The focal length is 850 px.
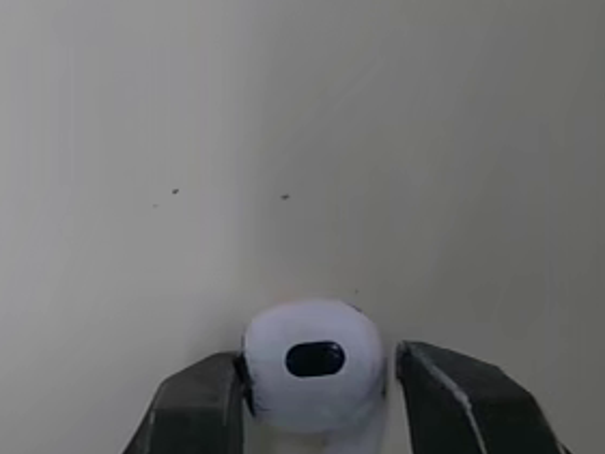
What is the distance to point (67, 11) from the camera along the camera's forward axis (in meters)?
0.095

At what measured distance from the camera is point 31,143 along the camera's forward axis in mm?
96

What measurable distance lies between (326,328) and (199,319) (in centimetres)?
1.5

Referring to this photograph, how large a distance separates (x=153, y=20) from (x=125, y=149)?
15mm

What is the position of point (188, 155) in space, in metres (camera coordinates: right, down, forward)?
(-0.013, -0.008, 0.097)

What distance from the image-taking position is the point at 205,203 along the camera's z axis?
0.098 meters

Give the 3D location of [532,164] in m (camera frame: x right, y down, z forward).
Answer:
(0.027, -0.007, 0.102)

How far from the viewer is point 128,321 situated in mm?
99

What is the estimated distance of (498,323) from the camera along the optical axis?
0.103 metres

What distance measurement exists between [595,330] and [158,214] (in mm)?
55

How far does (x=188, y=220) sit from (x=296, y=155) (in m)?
0.015

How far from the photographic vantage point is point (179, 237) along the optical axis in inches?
3.85

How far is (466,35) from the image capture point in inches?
3.94

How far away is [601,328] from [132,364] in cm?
5.8

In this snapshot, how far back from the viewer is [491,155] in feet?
0.333

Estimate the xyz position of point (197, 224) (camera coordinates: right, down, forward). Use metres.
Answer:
(-0.012, 0.000, 0.098)

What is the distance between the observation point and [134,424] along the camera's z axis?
0.100 meters
